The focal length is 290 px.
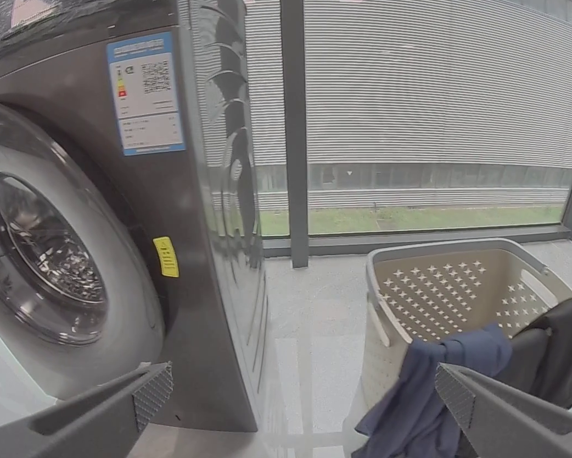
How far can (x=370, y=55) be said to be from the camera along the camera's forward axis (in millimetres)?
872

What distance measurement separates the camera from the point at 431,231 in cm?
118.7

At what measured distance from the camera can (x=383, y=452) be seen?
0.377m

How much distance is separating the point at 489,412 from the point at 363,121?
1.046 meters

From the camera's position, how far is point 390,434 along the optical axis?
1.197 ft

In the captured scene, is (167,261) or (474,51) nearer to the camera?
(167,261)

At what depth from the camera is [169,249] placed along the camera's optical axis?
0.310 metres

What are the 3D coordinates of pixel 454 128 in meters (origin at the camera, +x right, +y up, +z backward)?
(0.662, 0.395, -0.982)

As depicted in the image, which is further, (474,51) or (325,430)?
(474,51)

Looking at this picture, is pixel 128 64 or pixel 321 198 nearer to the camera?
pixel 128 64

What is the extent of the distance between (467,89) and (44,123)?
1.237 m

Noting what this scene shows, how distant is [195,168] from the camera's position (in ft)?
0.884

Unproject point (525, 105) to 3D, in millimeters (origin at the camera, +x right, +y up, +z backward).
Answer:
(1008, 518, -916)

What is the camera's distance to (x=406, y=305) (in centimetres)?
60.4

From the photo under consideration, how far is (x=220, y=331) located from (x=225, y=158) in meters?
0.231

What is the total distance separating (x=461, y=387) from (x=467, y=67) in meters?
1.197

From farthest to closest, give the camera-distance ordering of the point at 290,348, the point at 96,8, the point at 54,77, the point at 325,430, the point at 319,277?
the point at 319,277 > the point at 290,348 > the point at 325,430 > the point at 54,77 > the point at 96,8

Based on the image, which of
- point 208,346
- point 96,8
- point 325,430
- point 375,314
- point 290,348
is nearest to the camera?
point 96,8

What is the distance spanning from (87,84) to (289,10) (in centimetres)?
69.3

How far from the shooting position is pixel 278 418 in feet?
1.890

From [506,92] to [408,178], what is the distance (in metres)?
0.563

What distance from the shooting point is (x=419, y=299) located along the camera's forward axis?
23.58 inches

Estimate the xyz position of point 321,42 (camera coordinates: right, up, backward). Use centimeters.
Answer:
(11.6, 63.0, -85.7)
